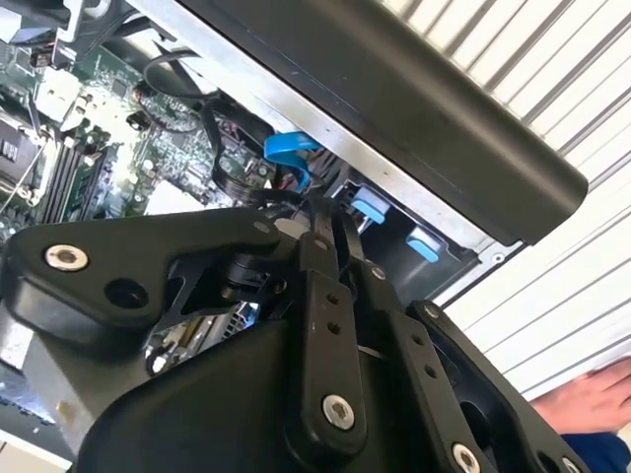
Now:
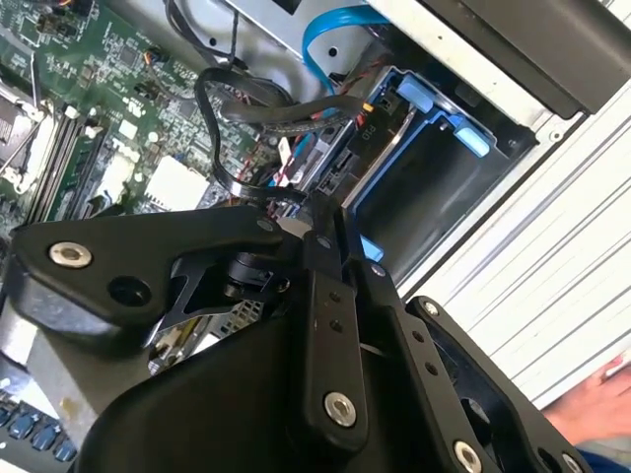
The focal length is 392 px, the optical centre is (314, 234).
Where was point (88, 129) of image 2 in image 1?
[86, 158]
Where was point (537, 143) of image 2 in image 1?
[480, 262]
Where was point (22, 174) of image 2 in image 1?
[31, 190]
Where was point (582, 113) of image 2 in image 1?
[522, 242]
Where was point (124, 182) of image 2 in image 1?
[126, 201]
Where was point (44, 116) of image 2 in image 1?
[46, 141]
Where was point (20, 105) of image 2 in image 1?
[22, 131]
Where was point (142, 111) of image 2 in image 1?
[137, 139]
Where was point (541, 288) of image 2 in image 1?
[522, 307]
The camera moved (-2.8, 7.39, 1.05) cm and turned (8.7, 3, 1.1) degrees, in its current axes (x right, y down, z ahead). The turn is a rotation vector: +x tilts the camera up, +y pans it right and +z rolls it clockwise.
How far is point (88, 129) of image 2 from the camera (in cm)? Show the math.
In image 1: (86, 158)
Lens distortion: small
Corrected for the turn = (86, 158) rotated by (-8.7, -3, -1.1) degrees = (61, 222)
Parallax in y = 222 - 129 = 93 px
Pixels from centre = 222 - 234 = -12 px
Depth = (focal length * move down - pixels from centre * move ahead) / parallax = (392 * 7.39 - (-12) * 1.05) / 93 = (2896.88 - (-12.6)) / 93 = 2909.48 / 93 = 31.3 cm
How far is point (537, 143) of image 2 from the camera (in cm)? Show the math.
In image 1: (480, 262)
Lens distortion: small
Corrected for the turn = (480, 262) rotated by (-8.7, -3, -1.1) degrees = (461, 319)
Parallax in y = 319 - 143 = 176 px
Pixels from centre = 319 - 234 = 85 px
Depth = (focal length * move down - pixels from centre * move ahead) / parallax = (392 * 7.39 - 85 * 1.05) / 176 = (2896.88 - 89.25) / 176 = 2807.63 / 176 = 16.0 cm
